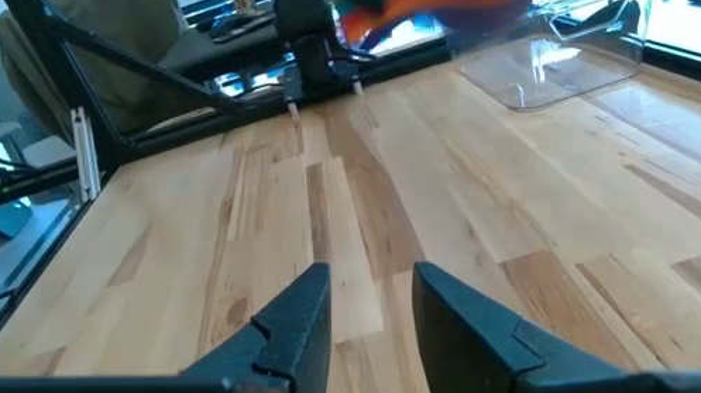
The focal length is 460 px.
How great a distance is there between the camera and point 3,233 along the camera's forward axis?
10.089ft

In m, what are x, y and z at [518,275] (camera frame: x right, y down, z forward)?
(0.114, 0.054, 0.313)

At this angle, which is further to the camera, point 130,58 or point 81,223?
point 130,58

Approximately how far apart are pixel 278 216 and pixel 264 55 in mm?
699

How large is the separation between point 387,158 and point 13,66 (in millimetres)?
1324

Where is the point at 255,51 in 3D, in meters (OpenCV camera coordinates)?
(-0.219, -0.336, 1.052)

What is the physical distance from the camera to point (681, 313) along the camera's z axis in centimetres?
25.7

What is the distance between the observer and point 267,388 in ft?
0.142

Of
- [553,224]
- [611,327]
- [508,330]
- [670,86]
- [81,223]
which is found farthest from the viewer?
[81,223]

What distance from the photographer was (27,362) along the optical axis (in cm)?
36.9

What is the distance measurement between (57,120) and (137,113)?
0.247m

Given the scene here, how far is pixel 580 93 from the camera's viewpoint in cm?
51.5

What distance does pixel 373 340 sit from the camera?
0.298 meters

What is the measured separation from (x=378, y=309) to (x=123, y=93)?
1192mm

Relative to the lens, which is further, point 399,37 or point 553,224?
point 399,37

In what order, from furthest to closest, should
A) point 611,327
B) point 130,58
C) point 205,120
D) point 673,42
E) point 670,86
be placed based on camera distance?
point 205,120 → point 130,58 → point 673,42 → point 670,86 → point 611,327

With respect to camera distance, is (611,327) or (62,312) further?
(62,312)

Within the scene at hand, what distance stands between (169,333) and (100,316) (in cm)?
9.4

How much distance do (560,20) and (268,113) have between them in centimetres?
44.2

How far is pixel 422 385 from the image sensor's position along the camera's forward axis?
0.857 ft

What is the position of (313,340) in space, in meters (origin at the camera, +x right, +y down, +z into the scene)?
(-0.006, 0.022, 0.070)

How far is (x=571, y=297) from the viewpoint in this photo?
0.285m

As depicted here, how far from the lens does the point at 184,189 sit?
0.587 meters
